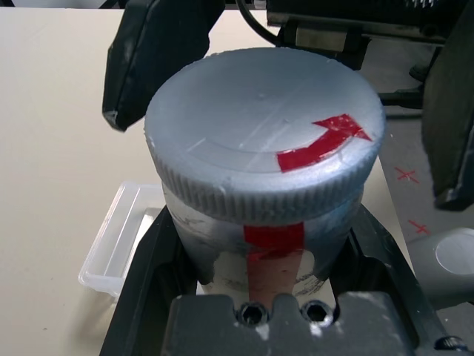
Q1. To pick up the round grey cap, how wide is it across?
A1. 0.052 meters

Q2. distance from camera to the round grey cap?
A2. 0.064 meters

